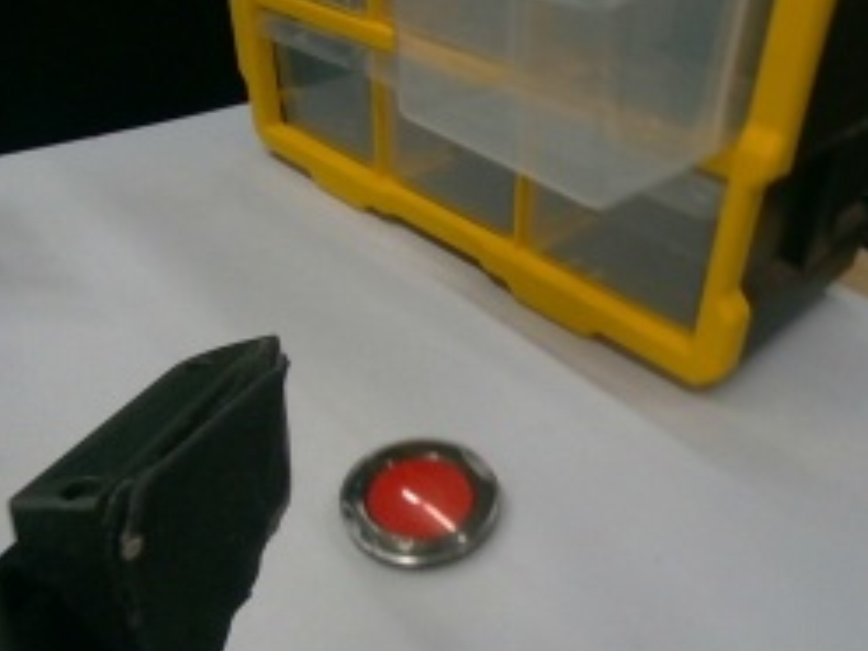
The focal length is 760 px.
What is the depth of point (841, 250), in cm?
41.2
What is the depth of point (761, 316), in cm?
35.9
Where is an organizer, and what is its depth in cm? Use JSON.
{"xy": [530, 78], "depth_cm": 25.8}
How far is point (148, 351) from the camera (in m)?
0.366
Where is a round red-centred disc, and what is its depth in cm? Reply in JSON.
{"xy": [418, 502], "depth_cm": 29.0}
